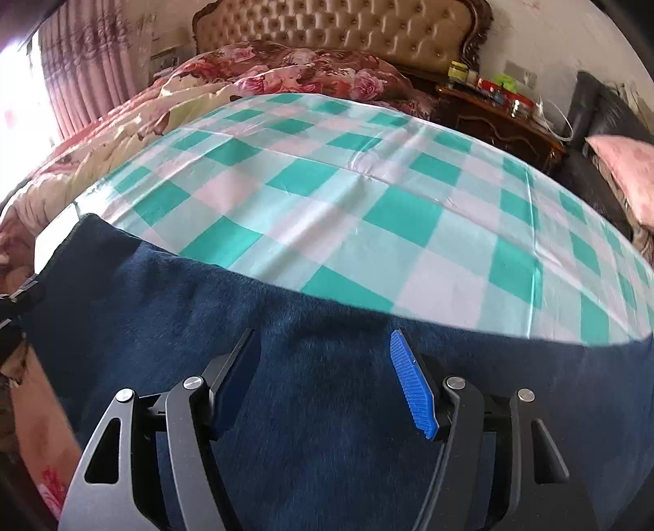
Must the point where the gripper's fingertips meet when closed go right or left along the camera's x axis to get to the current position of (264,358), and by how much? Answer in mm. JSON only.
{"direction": "left", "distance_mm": 37}

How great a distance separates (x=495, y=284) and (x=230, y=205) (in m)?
0.242

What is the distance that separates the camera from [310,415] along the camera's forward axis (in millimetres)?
113

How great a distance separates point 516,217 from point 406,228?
14.5cm

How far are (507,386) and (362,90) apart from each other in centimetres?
90.0

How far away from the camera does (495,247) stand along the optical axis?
186 mm

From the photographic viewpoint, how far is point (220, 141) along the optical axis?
0.984 ft

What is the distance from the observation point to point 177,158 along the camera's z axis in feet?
0.919

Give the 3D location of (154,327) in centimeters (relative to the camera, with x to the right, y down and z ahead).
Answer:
(-11.8, 3.9, 13.8)

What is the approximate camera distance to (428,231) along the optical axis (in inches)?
7.74

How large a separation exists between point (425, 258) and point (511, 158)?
12.42 inches

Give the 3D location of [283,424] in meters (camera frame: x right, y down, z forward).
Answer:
(-0.023, 0.078, 0.110)

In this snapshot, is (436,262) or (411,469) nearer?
(411,469)

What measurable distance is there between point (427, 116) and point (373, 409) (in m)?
1.028

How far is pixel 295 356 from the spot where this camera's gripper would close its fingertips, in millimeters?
22

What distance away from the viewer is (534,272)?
0.555 ft

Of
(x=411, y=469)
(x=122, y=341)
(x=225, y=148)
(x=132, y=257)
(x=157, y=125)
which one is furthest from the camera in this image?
(x=157, y=125)

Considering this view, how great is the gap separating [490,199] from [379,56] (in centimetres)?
124.6

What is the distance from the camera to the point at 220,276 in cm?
16.0

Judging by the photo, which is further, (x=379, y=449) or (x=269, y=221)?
(x=269, y=221)

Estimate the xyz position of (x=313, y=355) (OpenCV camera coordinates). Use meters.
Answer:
(-0.008, 0.045, 0.130)

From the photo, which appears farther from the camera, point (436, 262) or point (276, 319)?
point (436, 262)

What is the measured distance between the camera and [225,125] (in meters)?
0.345

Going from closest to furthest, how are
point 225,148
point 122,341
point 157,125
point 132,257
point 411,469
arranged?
point 411,469, point 122,341, point 132,257, point 225,148, point 157,125

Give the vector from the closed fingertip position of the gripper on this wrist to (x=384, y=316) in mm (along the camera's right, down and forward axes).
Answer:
(31, -10, 14)

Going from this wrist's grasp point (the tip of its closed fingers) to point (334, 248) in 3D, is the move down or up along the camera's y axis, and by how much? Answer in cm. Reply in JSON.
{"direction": "up", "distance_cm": 5.3}

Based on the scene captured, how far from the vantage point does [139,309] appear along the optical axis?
0.145 meters
